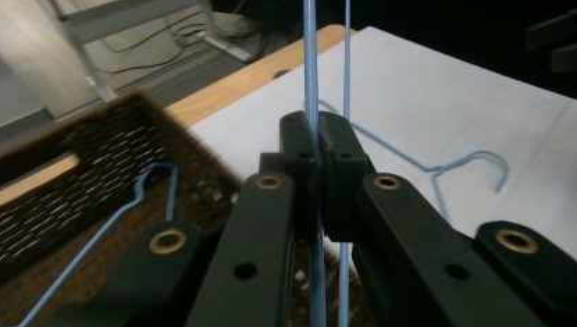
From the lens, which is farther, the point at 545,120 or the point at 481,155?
the point at 545,120

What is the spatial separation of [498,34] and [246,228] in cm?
75.5

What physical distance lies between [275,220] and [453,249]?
0.118 ft

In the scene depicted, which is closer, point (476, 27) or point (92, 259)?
point (92, 259)

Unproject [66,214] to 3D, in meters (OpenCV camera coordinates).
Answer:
(-0.246, 0.057, 0.332)

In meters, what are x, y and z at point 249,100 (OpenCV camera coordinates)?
(-0.065, -0.104, 0.503)

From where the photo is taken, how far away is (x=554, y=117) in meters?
0.454

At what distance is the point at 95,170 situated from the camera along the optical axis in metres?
0.333

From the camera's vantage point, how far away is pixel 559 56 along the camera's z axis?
28.8 centimetres

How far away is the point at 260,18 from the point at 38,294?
2.127 m

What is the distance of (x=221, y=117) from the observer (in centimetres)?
47.5

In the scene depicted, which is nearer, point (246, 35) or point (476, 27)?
point (476, 27)

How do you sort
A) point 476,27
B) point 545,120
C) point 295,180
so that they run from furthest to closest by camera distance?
point 476,27 → point 545,120 → point 295,180

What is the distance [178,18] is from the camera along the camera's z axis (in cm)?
226.2

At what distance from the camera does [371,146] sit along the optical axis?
0.425m

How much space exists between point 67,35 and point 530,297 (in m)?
1.840

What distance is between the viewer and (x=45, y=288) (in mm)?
297

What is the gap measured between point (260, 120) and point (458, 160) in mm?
285

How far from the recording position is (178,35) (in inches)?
82.55

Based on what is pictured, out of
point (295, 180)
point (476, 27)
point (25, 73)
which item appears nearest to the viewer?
point (295, 180)

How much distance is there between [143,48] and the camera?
1.978m

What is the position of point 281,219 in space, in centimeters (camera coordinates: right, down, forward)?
(-0.2, 1.2, 6.7)

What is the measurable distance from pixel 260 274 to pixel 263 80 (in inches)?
21.89
